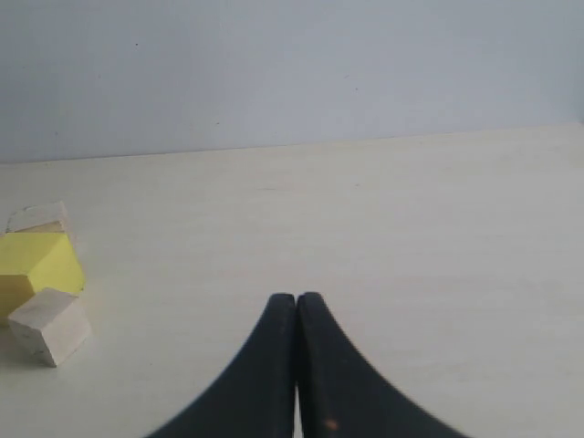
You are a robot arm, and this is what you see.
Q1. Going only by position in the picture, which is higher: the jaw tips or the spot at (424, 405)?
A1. In the picture, the jaw tips appear higher than the spot at (424, 405).

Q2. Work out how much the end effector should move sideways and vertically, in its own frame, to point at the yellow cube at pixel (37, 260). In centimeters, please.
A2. Move 21.1 cm to the left and 10.6 cm down.

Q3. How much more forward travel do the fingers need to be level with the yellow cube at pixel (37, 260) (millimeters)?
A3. Approx. 242 mm.

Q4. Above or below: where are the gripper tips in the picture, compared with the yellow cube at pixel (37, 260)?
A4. The gripper tips appear below the yellow cube at pixel (37, 260) in the picture.

